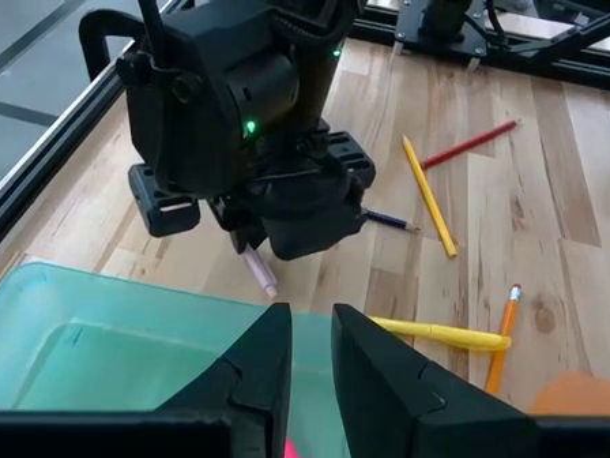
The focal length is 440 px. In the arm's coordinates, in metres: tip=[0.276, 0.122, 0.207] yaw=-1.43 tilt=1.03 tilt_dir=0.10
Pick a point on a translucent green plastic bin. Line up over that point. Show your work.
Translucent green plastic bin: pixel (89, 341)
Where the gripper would land: below the picture
Offset right in the picture: about -0.143 m
Offset up in the picture: about 0.101 m
Picture right, in the arm's axes = (cos(yaw), sin(yaw)) = (cos(-1.43), sin(-1.43)) = (0.140, -0.990)
Picture up, in the arm's axes = (-sin(yaw), cos(yaw)) = (0.990, 0.140)
Move = offset right * picture right + offset up * picture up = -0.143 * (0.140, -0.990) + 0.101 * (0.990, 0.140) = (0.080, 0.156) m
Target = tip + move = (0.276, 0.122) + (0.080, 0.156) = (0.356, 0.278) m
Distance to move = sqrt(0.080^2 + 0.156^2) = 0.175 m
Lined up before the move (within 0.02 m)? 0.175 >= 0.02, so no
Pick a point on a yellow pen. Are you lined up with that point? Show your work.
Yellow pen: pixel (460, 338)
Where the gripper would land: below the picture
Offset right in the picture: about 0.143 m
Offset up in the picture: about 0.107 m
Picture right, in the arm's axes = (cos(yaw), sin(yaw)) = (cos(-1.43), sin(-1.43)) = (0.140, -0.990)
Picture up, in the arm's axes = (-sin(yaw), cos(yaw)) = (0.990, 0.140)
Move = offset right * picture right + offset up * picture up = 0.143 * (0.140, -0.990) + 0.107 * (0.990, 0.140) = (0.126, -0.127) m
Target = tip + move = (0.276, 0.122) + (0.126, -0.127) = (0.402, -0.005) m
Distance to move = sqrt(0.126^2 + (-0.127)^2) = 0.179 m
Lined up (within 0.02 m)? 0.179 >= 0.02, so no
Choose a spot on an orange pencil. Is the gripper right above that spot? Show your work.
Orange pencil: pixel (494, 379)
Where the gripper would land: below the picture
Offset right in the picture: about 0.168 m
Offset up in the picture: about 0.078 m
Picture right, in the arm's axes = (cos(yaw), sin(yaw)) = (cos(-1.43), sin(-1.43)) = (0.140, -0.990)
Picture up, in the arm's axes = (-sin(yaw), cos(yaw)) = (0.990, 0.140)
Move = offset right * picture right + offset up * picture up = 0.168 * (0.140, -0.990) + 0.078 * (0.990, 0.140) = (0.101, -0.155) m
Target = tip + move = (0.276, 0.122) + (0.101, -0.155) = (0.377, -0.033) m
Distance to move = sqrt(0.101^2 + (-0.155)^2) = 0.185 m
Lined up (within 0.02 m)? 0.185 >= 0.02, so no
